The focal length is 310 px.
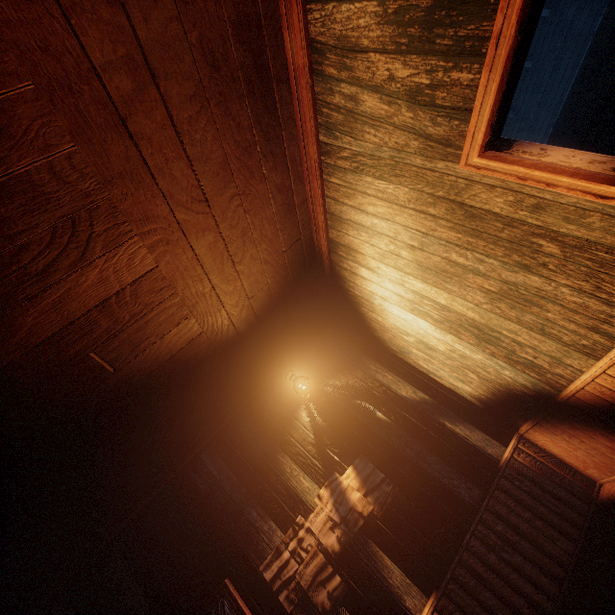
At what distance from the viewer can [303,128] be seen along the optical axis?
2.99 meters

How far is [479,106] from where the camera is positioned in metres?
1.89

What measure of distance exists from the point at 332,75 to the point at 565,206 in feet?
6.52

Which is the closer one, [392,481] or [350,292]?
[392,481]

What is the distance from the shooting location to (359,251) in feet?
12.2

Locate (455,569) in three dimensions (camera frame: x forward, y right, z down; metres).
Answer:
(3.07, 1.48, 2.61)

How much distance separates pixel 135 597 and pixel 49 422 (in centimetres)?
229

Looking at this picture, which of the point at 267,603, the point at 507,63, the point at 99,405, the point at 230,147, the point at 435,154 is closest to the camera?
the point at 507,63

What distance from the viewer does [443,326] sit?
353 cm

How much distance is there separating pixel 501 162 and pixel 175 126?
225cm

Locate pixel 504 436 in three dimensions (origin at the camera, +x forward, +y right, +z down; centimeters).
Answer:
(379, 244, 159)

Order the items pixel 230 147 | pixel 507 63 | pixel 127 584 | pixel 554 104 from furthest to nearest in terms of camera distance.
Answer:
pixel 554 104 → pixel 127 584 → pixel 230 147 → pixel 507 63

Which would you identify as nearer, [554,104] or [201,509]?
[201,509]

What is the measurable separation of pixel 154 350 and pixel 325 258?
2349mm

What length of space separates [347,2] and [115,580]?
19.0 ft

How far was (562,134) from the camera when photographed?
6.98 meters

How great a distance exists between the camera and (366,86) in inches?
93.6

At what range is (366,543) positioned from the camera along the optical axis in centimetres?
332

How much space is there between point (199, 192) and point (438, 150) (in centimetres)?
193

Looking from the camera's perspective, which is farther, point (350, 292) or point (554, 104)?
point (554, 104)

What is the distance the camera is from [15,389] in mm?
2254

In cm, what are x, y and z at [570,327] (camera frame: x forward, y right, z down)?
(249, 213, 16)

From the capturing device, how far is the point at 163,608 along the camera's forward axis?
3.20 m
